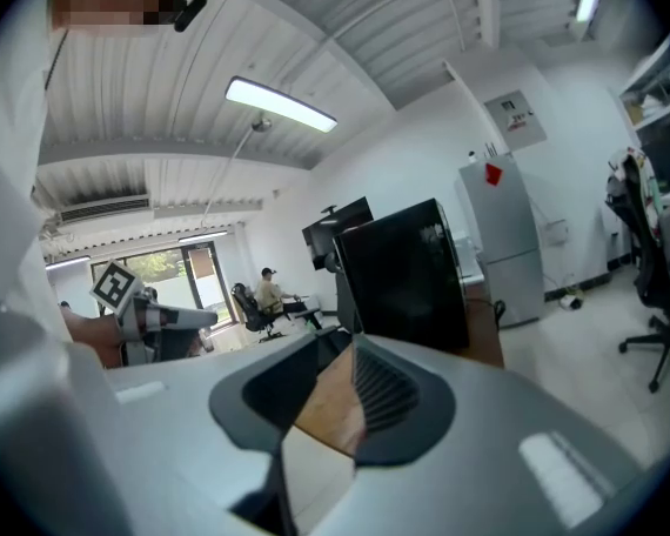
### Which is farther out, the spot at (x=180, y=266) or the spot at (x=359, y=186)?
The spot at (x=180, y=266).

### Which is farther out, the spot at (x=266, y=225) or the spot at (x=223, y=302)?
The spot at (x=223, y=302).

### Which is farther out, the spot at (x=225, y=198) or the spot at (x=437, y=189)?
The spot at (x=225, y=198).

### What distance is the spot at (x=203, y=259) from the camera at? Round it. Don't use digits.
Fourteen feet.

